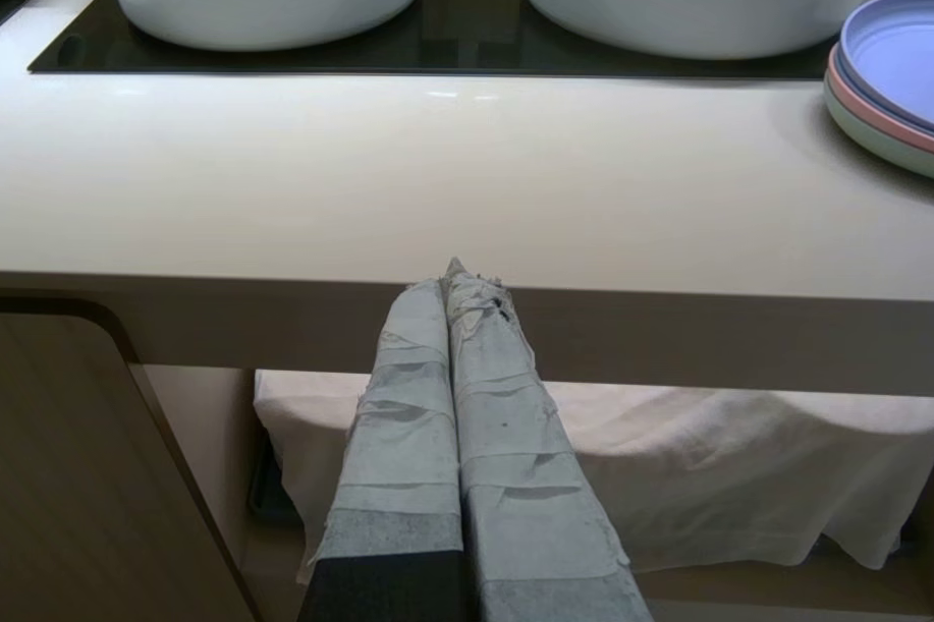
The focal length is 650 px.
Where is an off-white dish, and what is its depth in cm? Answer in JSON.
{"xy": [223, 6], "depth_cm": 56.8}
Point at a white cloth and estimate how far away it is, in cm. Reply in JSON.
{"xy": [735, 472], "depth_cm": 67.4}
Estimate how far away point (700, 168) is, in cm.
46.6
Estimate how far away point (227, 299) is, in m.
0.41
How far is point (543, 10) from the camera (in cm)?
63.2
